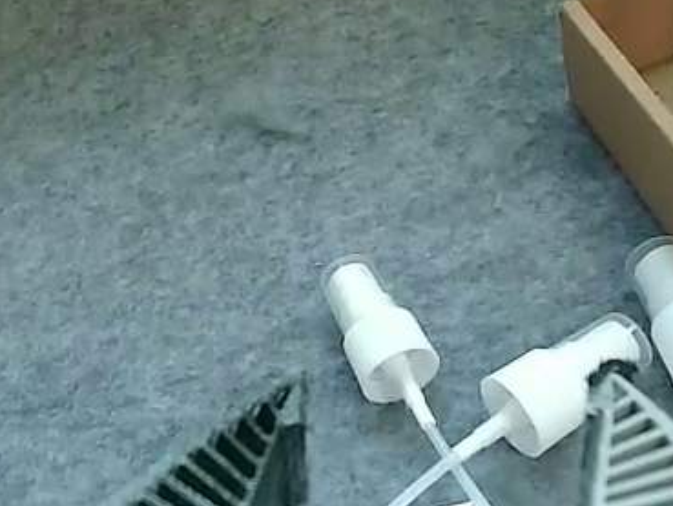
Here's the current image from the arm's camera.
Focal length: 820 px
Say the depth of the point at column 502, row 309. In centimeters, please. Format: JSON
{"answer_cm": 24.1}

Please identify which of the point at column 108, row 282 and the point at column 196, row 419 is nearest the camera. Format: JSON
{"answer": "point at column 196, row 419"}

Measure the straight-line distance from the point at column 502, row 309 to the point at column 449, row 238. In centimeters, please. Format: JSON
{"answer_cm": 3.2}

am i right that the point at column 540, row 433 is further from camera than the point at column 511, row 263
Format: JSON
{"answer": false}

Depth to the point at column 449, row 238, please. In centimeters, please. Format: JSON
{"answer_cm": 26.1}

How much distance separates the camera from the point at column 557, row 267, in centimeters? Format: JSON
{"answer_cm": 24.5}

Kindly provide the distance between the point at column 557, row 267 and the point at column 511, row 263. In centimeters, please. Format: JSON
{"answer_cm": 1.3}

